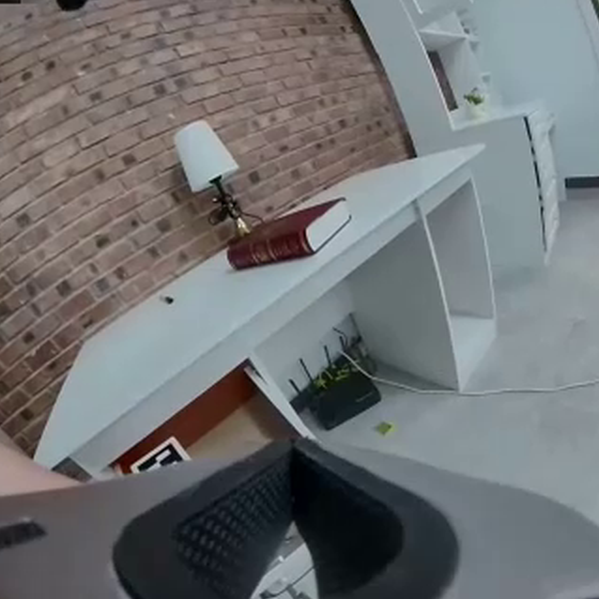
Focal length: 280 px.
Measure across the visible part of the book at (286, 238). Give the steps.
Physical size ≈ 25.7 cm
Endpoints: (228, 258), (351, 217)
Size in pixels = √((351 − 228)² + (258 − 217)²) = 130 px
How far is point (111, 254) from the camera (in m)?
0.768
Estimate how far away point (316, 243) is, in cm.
45.7
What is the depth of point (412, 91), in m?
1.138
